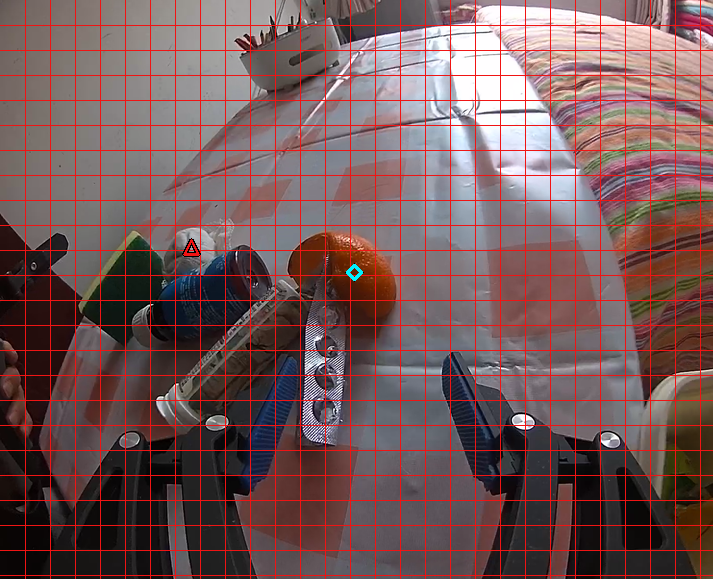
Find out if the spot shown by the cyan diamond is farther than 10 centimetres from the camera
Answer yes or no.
Yes

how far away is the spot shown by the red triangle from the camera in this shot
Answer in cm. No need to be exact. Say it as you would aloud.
Twenty-one centimetres

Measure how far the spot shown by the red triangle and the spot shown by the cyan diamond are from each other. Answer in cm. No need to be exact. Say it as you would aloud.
Fourteen centimetres

